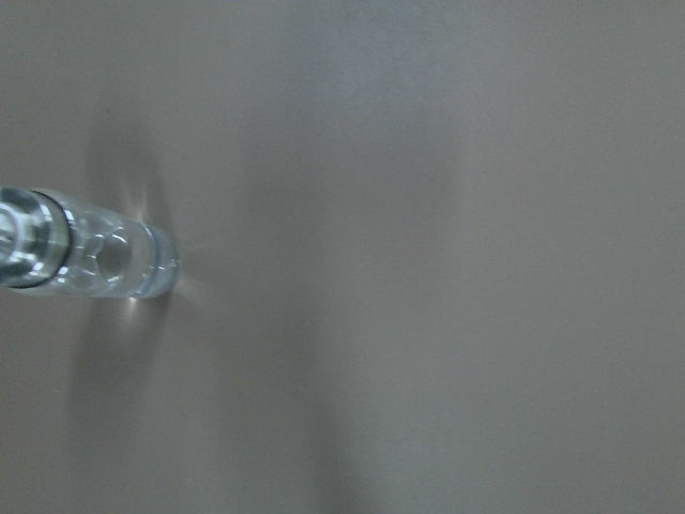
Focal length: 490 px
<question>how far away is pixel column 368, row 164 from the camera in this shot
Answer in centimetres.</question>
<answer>41.6 centimetres</answer>
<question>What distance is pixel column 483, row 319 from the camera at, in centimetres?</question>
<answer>40.6 centimetres</answer>
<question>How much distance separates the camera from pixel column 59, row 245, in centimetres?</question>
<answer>26.0 centimetres</answer>
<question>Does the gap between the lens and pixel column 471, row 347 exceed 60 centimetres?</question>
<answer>no</answer>
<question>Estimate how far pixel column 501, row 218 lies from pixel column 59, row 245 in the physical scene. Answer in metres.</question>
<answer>0.319 metres</answer>
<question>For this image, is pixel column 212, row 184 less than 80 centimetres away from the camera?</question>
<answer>yes</answer>
